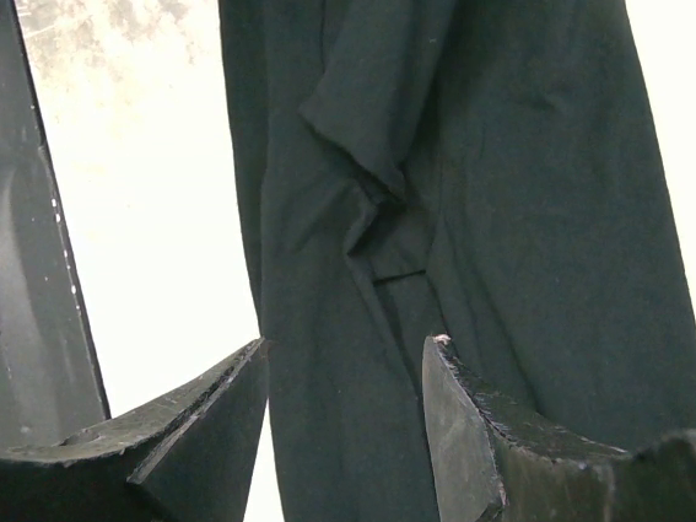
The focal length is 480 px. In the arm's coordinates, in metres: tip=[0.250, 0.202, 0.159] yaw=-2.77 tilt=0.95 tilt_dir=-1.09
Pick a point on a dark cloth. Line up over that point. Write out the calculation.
Dark cloth: pixel (447, 159)
Spot straight below the gripper: (391, 338)
Offset right in the picture ~ 0.034 m
Offset up in the picture ~ 0.106 m
Picture right, in the arm's axes = (cos(yaw), sin(yaw)) = (cos(-2.77), sin(-2.77)) = (-0.932, -0.363)
Picture up, in the arm's axes = (-sin(yaw), cos(yaw)) = (0.363, -0.932)
Move = offset right * picture right + offset up * picture up = 0.034 * (-0.932, -0.363) + 0.106 * (0.363, -0.932) = (0.007, -0.111) m
New position = tip + move = (0.250, 0.202) + (0.007, -0.111) = (0.257, 0.091) m
Distance to move = sqrt(0.007**2 + (-0.111)**2) = 0.111 m
Lined up to begin with (within 0.02 m)? 0.111 >= 0.02, so no
